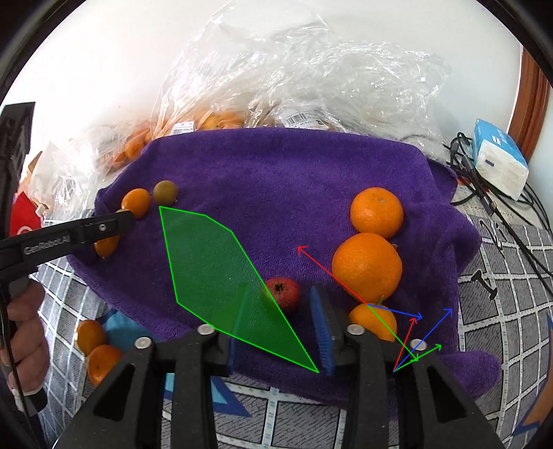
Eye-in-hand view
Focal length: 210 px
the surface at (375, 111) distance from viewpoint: 0.230 m
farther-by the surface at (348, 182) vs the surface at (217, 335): 0.112 m
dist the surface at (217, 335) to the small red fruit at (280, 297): 0.048 m
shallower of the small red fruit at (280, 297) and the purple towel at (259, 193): The small red fruit
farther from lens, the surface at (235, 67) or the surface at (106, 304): The surface at (235, 67)
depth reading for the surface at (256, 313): 0.126 m
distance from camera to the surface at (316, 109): 0.211 m
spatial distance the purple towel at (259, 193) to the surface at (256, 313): 0.108 m
